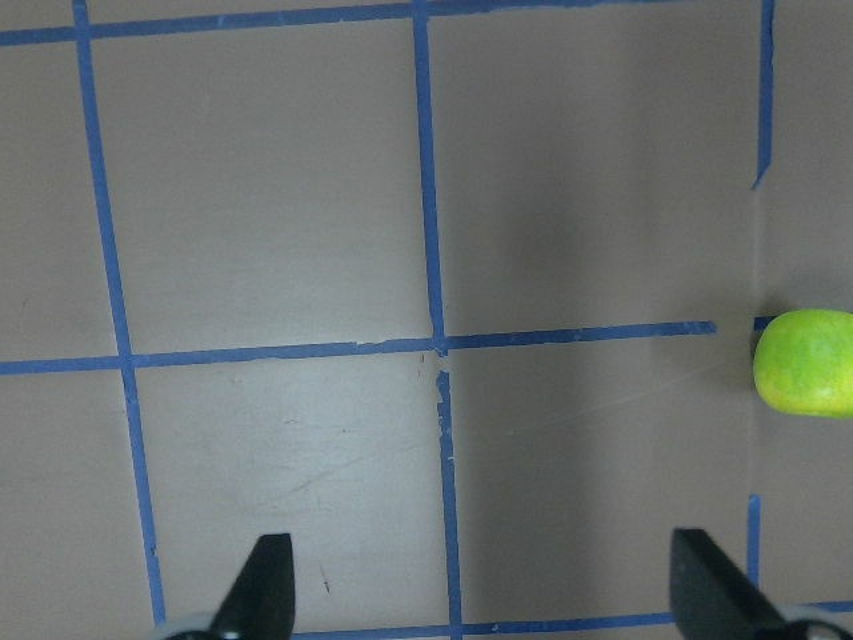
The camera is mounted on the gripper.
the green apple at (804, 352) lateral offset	Right: 0.232 meters.
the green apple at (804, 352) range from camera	0.406 meters.
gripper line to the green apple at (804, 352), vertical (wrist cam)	Up: 0.010 meters.
